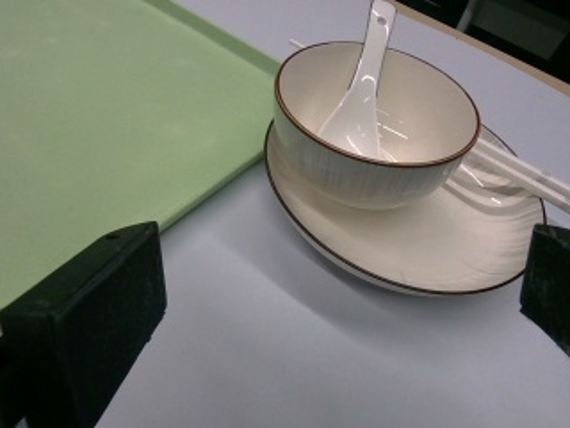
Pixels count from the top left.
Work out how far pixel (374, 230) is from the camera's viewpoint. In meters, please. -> 0.236
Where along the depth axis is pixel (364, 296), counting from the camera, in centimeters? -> 21.1
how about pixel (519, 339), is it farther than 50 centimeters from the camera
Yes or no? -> no
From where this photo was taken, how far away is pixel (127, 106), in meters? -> 0.279
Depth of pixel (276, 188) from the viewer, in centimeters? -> 21.2
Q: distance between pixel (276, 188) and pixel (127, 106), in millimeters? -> 140
